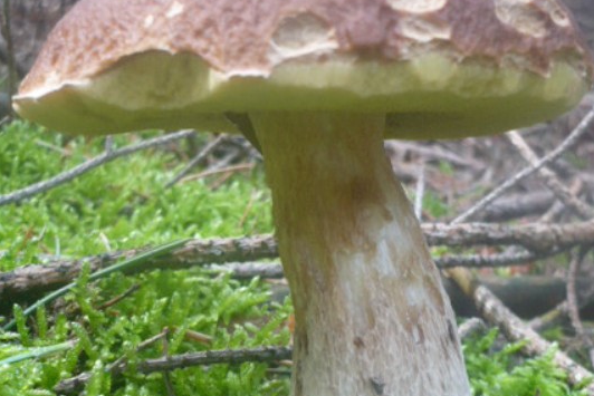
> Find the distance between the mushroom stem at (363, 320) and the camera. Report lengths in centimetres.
24.6
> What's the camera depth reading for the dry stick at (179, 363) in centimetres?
27.1
